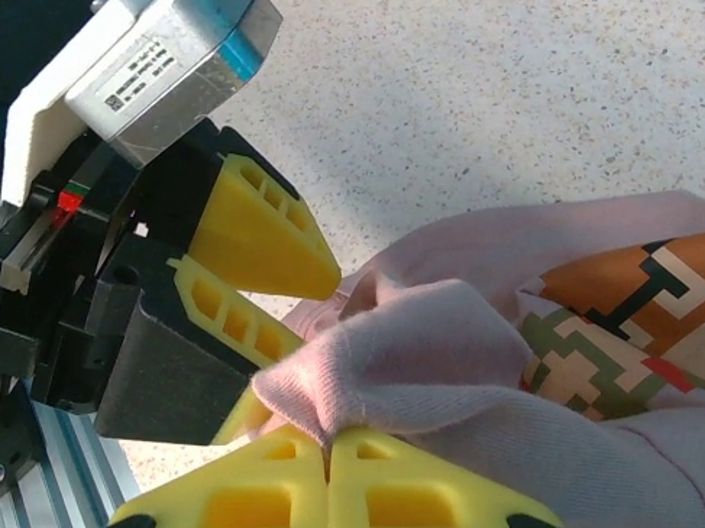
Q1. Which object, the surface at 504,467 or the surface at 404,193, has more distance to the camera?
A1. surface at 404,193

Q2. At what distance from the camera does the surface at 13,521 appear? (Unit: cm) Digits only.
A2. 38.6

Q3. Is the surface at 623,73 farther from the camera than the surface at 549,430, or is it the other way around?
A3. surface at 623,73

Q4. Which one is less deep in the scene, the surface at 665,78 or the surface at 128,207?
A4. surface at 128,207

